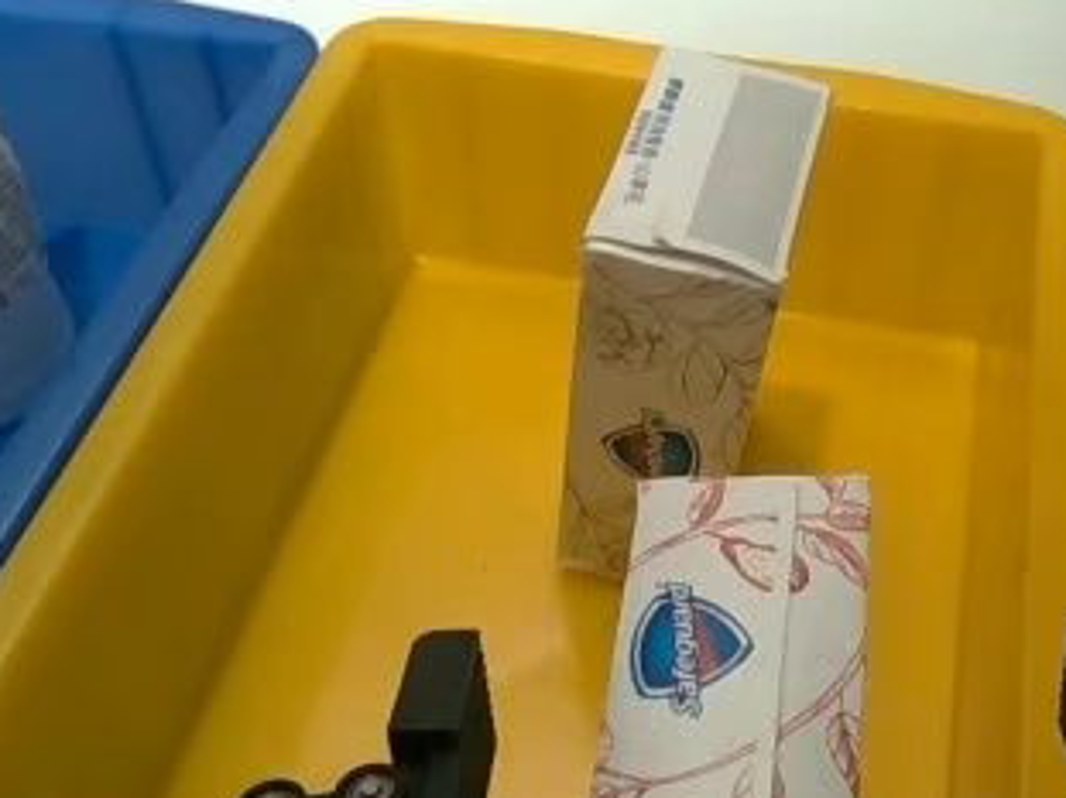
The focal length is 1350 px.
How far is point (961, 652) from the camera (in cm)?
29.9
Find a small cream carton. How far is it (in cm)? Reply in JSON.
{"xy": [694, 224], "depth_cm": 22.5}
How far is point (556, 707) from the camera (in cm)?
28.6
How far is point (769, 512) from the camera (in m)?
0.189
